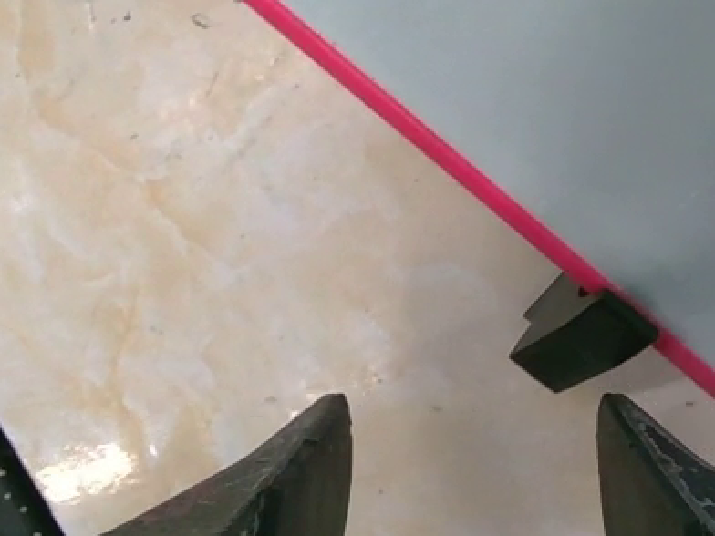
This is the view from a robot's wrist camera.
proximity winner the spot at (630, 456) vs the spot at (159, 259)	spot at (630, 456)
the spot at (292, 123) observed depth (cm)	18
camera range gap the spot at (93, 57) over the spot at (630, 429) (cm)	7
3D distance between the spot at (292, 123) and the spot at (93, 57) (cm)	5
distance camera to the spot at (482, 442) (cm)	18
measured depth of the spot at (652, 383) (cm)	17
